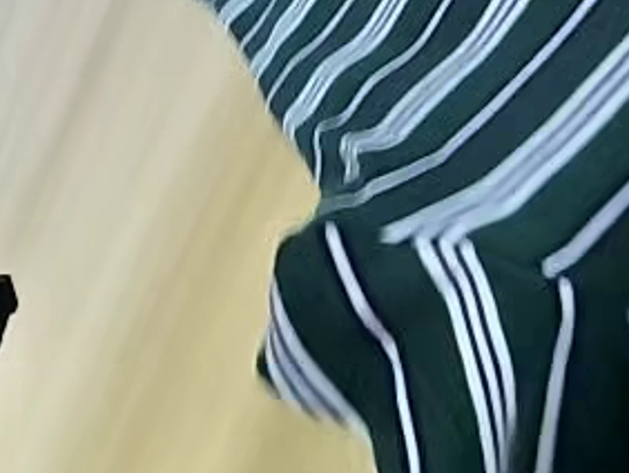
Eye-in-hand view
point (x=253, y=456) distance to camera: 0.171 m.
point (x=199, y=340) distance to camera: 0.204 m.
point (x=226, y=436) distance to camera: 0.181 m.
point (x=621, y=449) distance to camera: 0.084 m.
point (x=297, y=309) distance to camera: 0.138 m.
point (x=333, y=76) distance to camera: 0.194 m.
